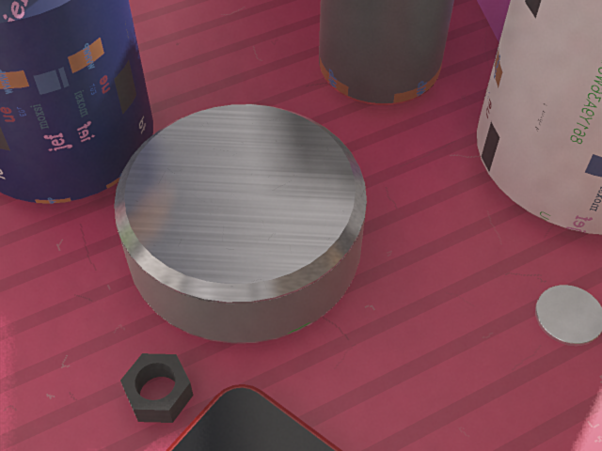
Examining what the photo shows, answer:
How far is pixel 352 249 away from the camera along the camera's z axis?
26.3 centimetres

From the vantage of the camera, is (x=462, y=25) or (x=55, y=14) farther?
(x=462, y=25)

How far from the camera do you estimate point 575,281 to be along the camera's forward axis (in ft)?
0.949

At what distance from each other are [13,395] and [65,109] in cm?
9.5

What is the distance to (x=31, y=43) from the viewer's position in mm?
242

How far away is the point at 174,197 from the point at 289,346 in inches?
2.49

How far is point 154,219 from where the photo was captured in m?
0.261

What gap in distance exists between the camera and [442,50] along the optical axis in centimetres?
33.1

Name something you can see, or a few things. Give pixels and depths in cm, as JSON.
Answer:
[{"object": "nut", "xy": [152, 370], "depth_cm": 26.2}]

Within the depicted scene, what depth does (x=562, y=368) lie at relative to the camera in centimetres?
26.9

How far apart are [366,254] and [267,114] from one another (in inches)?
2.46

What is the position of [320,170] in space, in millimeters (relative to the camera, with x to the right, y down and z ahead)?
(7, -19, 274)

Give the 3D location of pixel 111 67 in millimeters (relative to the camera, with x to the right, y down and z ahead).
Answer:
(-64, -53, 270)

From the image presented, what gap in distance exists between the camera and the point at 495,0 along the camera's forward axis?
0.360m

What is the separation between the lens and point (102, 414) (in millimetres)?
258

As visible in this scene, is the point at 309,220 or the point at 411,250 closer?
the point at 309,220

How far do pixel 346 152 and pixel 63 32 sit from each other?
10.1 cm
